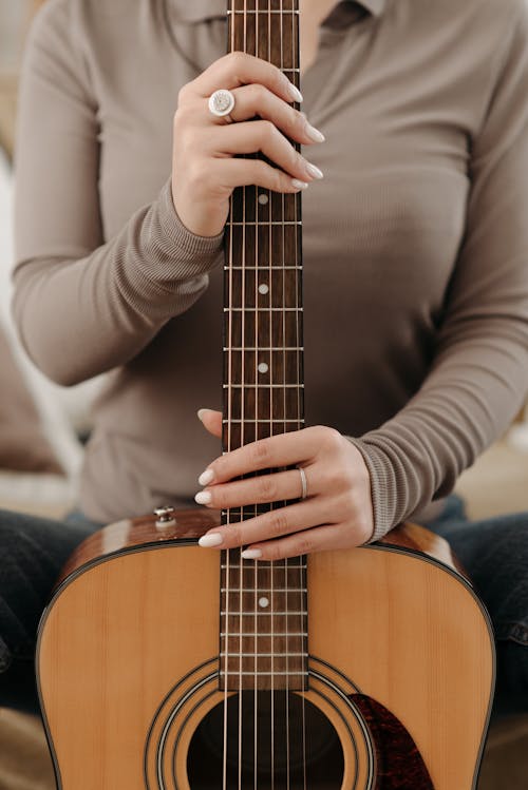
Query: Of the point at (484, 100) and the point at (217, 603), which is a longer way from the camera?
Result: the point at (484, 100)
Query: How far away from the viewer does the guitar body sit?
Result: ~815 millimetres
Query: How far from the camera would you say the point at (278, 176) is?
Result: ~789 millimetres
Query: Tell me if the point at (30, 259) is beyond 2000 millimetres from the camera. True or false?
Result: false
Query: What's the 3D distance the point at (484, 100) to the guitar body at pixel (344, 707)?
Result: ~482 millimetres
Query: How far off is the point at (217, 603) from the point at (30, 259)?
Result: ~329 millimetres
